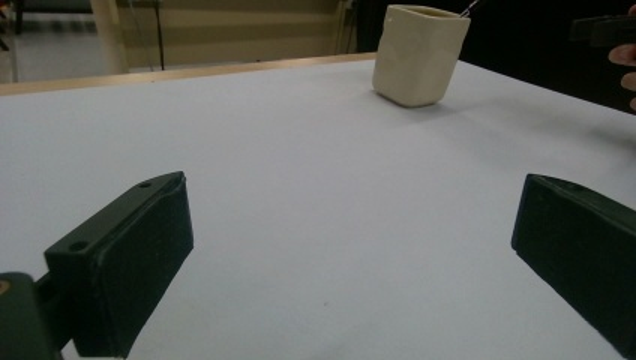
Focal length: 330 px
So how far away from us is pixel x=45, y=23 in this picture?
302.7 cm
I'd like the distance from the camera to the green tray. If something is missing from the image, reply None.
None
